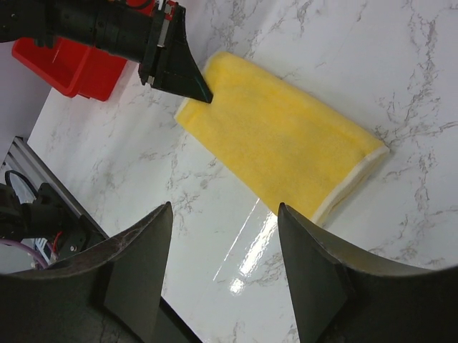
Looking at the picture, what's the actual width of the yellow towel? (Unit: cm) 12.5
